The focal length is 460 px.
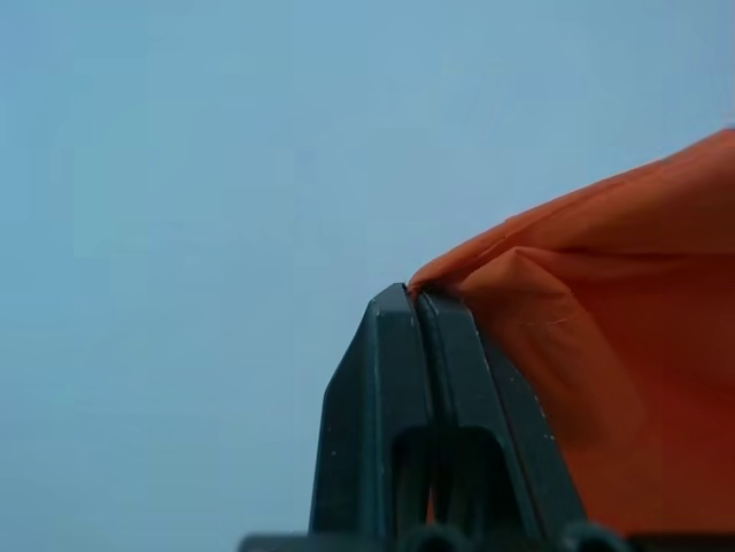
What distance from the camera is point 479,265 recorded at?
8.3 cm

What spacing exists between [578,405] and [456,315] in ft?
0.104

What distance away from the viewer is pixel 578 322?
0.275 feet

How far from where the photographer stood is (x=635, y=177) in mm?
83

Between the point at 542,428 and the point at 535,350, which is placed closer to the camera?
the point at 542,428

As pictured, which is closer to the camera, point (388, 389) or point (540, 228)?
point (388, 389)

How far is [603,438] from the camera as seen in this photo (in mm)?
89

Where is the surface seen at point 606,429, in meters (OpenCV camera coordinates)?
(0.047, 0.030, 0.088)

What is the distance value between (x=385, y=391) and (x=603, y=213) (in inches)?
2.07

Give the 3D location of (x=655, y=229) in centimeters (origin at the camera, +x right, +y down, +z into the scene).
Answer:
(5.3, -0.9, 8.3)

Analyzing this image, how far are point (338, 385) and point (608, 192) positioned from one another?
0.061m

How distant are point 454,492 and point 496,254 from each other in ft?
0.135

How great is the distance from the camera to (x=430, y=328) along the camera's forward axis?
0.077 m

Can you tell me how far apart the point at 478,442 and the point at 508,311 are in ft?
0.095

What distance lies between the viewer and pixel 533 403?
6.7 cm

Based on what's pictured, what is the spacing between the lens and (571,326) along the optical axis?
8.4cm

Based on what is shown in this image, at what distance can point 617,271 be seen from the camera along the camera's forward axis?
0.292 feet

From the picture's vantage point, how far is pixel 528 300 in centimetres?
8.3

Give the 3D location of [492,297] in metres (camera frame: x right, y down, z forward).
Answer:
(0.022, 0.003, 0.082)
